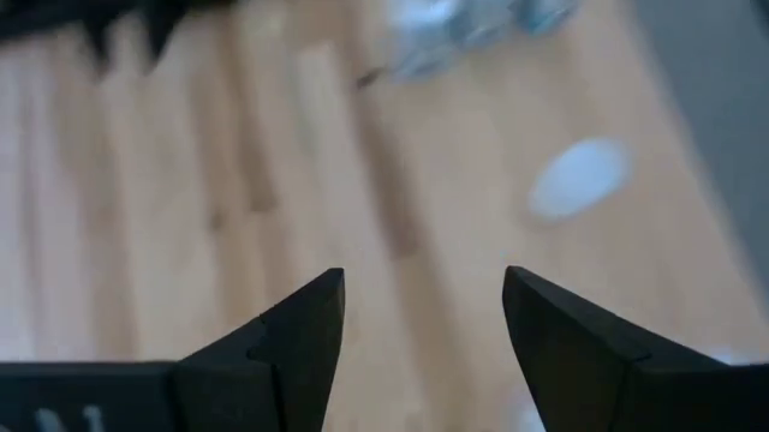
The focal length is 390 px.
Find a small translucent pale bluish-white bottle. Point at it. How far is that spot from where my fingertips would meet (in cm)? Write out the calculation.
Where the fingertips would meet: pixel (426, 284), depth: about 10.9 cm
Small translucent pale bluish-white bottle: pixel (423, 18), depth: about 48.2 cm
Ahead = object depth - fingertip depth = 48.2 - 10.9 = 37.3 cm
Right of the fingertips: about 3.3 cm
Down from the fingertips: about -26.6 cm
Distance = sqrt(ahead^2 + right^2 + down^2) = sqrt(37.3^2 + 3.3^2 + (-26.6)^2) = 45.9 cm
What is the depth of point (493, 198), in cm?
42.5
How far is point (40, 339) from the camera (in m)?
0.390
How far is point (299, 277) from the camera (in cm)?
40.5
